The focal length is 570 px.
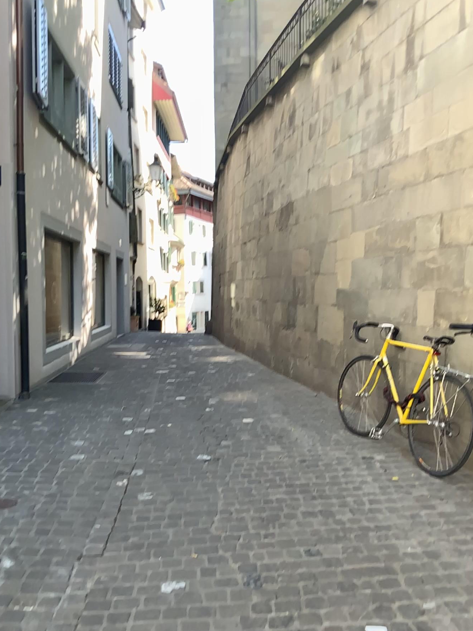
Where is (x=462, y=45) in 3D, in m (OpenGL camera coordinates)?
(1.64, 1.95, -4.10)

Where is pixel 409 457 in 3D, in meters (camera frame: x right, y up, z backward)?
(1.25, -1.03, -4.12)

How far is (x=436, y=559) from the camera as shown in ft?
8.76

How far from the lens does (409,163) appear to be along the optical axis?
187 inches

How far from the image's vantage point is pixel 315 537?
291cm

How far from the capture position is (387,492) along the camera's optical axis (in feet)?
11.5

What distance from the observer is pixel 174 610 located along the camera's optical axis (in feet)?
7.62

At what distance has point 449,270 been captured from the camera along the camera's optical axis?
4093 millimetres

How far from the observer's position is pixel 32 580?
2543 mm

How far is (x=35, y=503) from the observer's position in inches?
134

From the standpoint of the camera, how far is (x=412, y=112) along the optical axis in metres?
4.74

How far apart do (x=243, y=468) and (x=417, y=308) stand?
6.11ft

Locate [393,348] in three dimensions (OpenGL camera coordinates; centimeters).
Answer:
(129, -27, -466)

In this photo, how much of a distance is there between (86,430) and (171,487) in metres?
1.57

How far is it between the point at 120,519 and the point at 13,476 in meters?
1.04

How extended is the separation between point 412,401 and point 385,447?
435 mm

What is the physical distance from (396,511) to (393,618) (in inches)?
41.1

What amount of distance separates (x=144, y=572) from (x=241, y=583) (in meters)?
0.46
